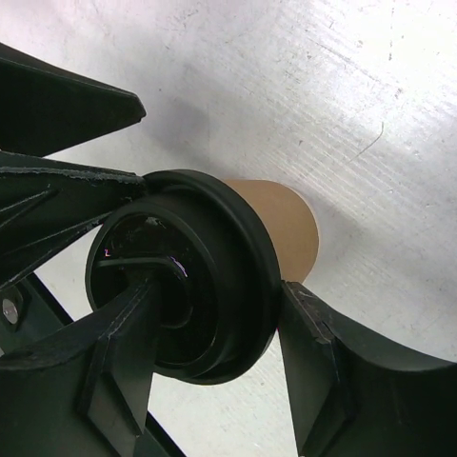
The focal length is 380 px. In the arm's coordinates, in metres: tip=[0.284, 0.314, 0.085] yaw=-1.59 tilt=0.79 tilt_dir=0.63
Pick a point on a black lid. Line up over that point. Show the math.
Black lid: pixel (206, 268)
Spot straight below the gripper: (214, 274)
Error right in the picture: about 0.010 m, after correcting for the viewing angle (in raw pixels, the point is left of the landing spot)
Error up in the picture: about 0.012 m
Picture right, in the arm's axes = (cos(yaw), sin(yaw)) = (cos(-1.59), sin(-1.59)) = (-0.019, -1.000)
Picture up, in the arm's axes = (-sin(yaw), cos(yaw)) = (1.000, -0.019)
Move = error right * picture right + error up * picture up = 0.010 * (-0.019, -1.000) + 0.012 * (1.000, -0.019) = (0.012, -0.010) m
Goal = tip + move = (0.284, 0.314) + (0.012, -0.010) = (0.296, 0.304) m
Length of the move = sqrt(0.012^2 + (-0.010)^2) = 0.016 m
Lined up to begin with (within 0.02 m)? 0.016 < 0.02, so yes
